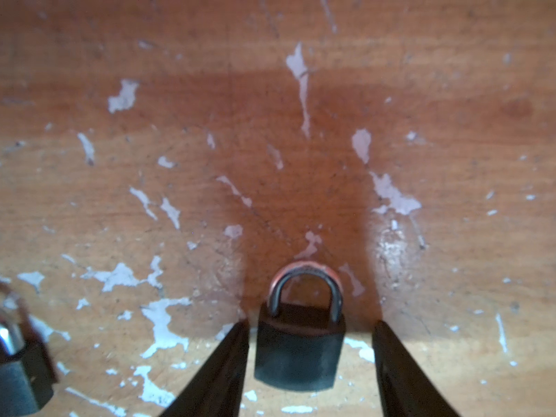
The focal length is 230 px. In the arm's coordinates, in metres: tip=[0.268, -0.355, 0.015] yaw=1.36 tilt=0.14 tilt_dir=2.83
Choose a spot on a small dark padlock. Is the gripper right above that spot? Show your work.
Small dark padlock: at (300, 353)
Spot straight below the gripper: (306, 335)
Error right in the image: about -0.001 m
Error up in the image: about 0.007 m, ignoring height (the point only appears below the landing spot because of the viewpoint)
Image right, in the arm's axes = (cos(yaw), sin(yaw)) = (cos(1.36), sin(1.36)) = (0.209, 0.978)
Image up, in the arm's axes = (-sin(yaw), cos(yaw)) = (-0.978, 0.209)
Move = error right * image right + error up * image up = -0.001 * (0.209, 0.978) + 0.007 * (-0.978, 0.209) = (-0.007, 0.000) m
Target = tip + move = (0.268, -0.355) + (-0.007, 0.000) = (0.261, -0.355) m
Distance to move = sqrt((-0.007)^2 + 0.000^2) = 0.007 m
Lined up (within 0.02 m)? 0.007 < 0.02, so yes
